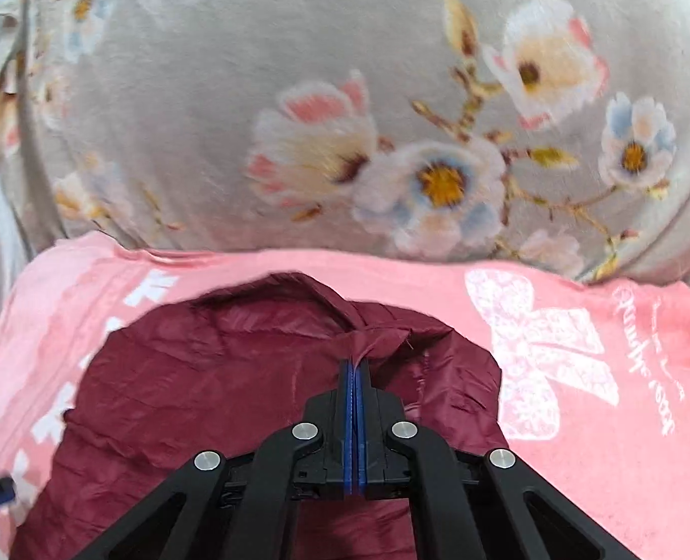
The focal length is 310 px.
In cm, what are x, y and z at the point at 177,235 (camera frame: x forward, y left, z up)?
(52.2, 31.4, 8.6)

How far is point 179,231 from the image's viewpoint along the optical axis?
20.16 inches

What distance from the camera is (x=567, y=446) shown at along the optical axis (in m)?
0.229

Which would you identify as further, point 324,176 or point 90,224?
point 90,224

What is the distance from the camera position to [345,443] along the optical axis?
0.076 meters

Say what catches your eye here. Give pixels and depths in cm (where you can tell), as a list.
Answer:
- grey floral blanket (403, 130): 33.5 cm
- jacket (212, 387): 32.4 cm
- pink blanket (630, 432)

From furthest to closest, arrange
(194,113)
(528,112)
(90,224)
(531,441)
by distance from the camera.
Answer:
(90,224) > (194,113) > (528,112) > (531,441)

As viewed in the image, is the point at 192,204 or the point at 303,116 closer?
the point at 303,116

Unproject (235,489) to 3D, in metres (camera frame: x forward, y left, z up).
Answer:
(0.060, 0.027, -0.050)

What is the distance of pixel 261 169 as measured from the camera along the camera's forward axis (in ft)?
1.276

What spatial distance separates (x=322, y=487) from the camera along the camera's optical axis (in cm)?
6.4

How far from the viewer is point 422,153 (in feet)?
1.170

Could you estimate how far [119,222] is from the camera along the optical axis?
517mm

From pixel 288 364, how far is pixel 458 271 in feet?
0.964

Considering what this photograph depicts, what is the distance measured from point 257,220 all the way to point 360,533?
428 mm

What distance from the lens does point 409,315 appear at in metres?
0.365

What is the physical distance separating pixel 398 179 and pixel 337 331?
0.210 meters

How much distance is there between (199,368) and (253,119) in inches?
12.27
